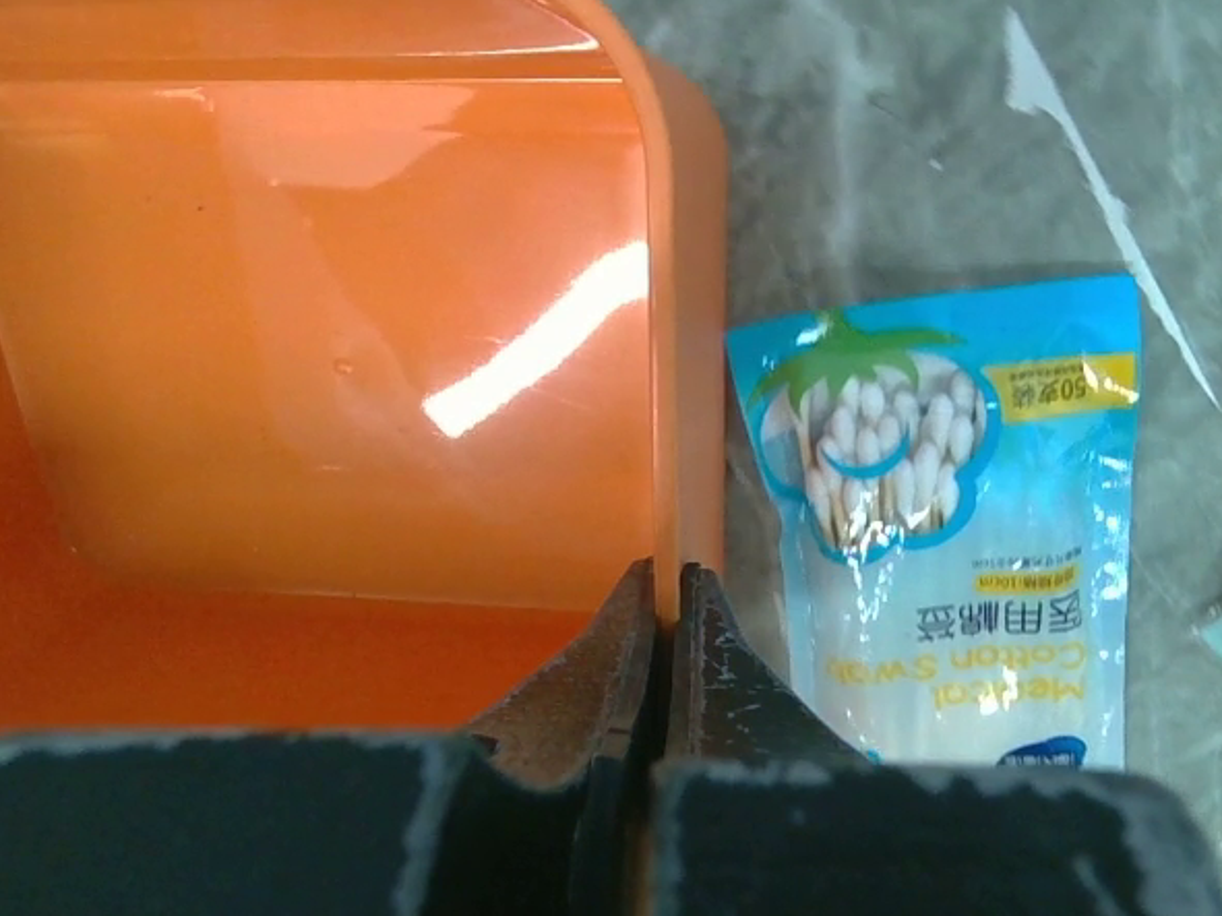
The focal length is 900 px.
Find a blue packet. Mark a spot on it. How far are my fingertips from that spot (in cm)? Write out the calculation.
Where the fingertips would meet: at (680, 586), depth ≈ 14.9 cm
Blue packet: at (941, 414), depth ≈ 21.7 cm
Forward = object depth - fingertip depth = 21.7 - 14.9 = 6.8 cm
Right of the fingertips ≈ 6.1 cm
Down from the fingertips ≈ -3.4 cm
Distance = √(forward² + right² + down²) = √(6.8² + 6.1² + (-3.4)²) = 9.7 cm
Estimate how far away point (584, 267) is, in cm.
21.3
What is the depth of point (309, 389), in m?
0.228
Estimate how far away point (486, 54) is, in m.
0.195
